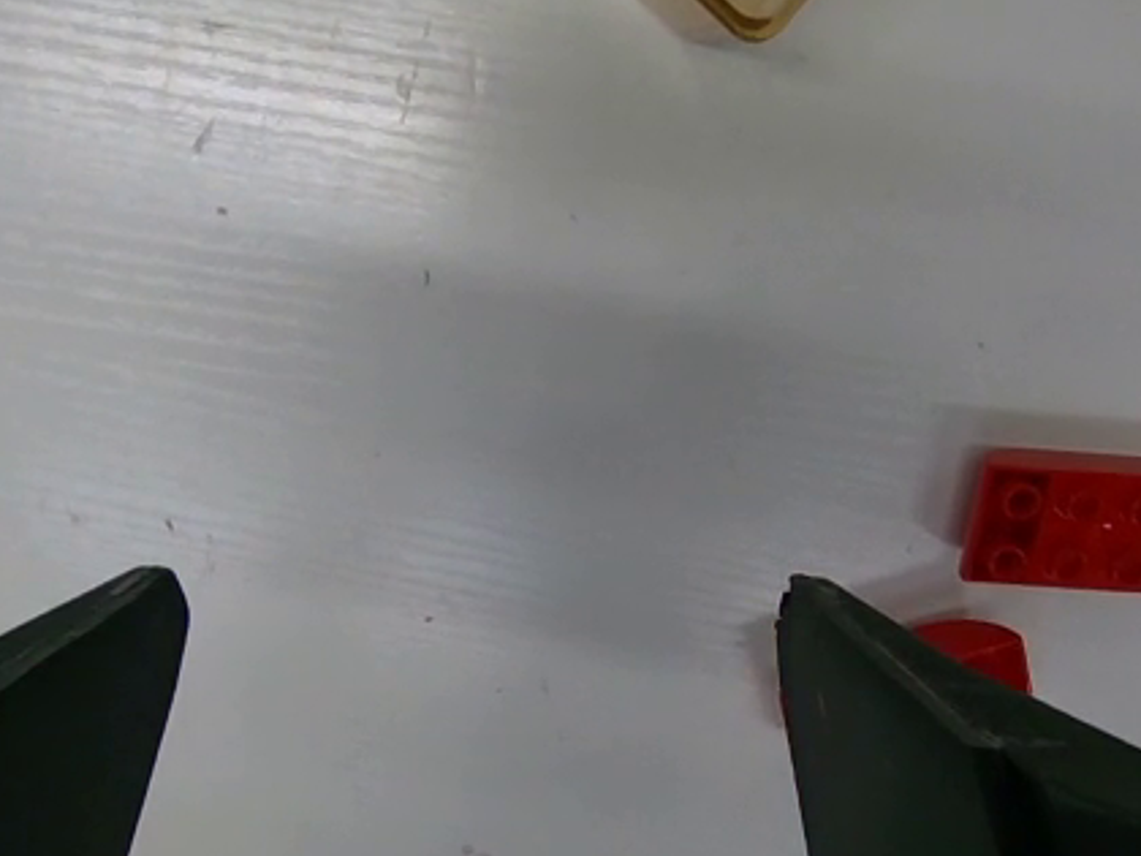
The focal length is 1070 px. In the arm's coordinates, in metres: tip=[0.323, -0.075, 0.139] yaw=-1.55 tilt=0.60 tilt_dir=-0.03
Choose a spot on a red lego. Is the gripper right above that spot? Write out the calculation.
Red lego: at (1063, 520)
Spot straight below the gripper: (470, 407)
Offset right in the image ≈ 0.148 m
Offset up in the image ≈ -0.025 m
Image right, in the arm's axes = (cos(yaw), sin(yaw)) = (cos(-1.55), sin(-1.55)) = (0.021, -1.000)
Image up, in the arm's axes = (-sin(yaw), cos(yaw)) = (1.000, 0.021)
Move = offset right × image right + offset up × image up = 0.148 × (0.021, -1.000) + (-0.025) × (1.000, 0.021) = (-0.022, -0.149) m
Goal = tip + move = (0.323, -0.075) + (-0.022, -0.149) = (0.301, -0.224) m
Length of the move = √((-0.022)² + (-0.149)²) = 0.151 m
Lined up (within 0.02 m)? 0.151 ≥ 0.02, so no
